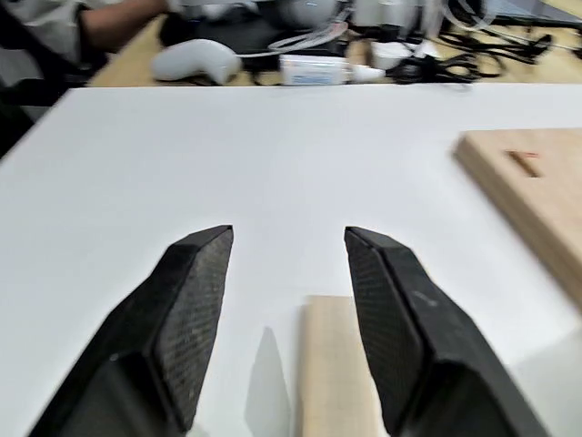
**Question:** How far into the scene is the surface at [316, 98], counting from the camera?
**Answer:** Around 358 millimetres.

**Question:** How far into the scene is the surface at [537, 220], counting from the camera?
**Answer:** Around 203 millimetres.

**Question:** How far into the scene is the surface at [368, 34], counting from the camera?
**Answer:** Around 450 millimetres.

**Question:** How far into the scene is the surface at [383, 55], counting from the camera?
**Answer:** Around 401 millimetres.

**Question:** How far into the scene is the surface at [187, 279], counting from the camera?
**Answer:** Around 64 millimetres.

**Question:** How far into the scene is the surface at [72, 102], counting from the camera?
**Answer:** Around 360 millimetres.

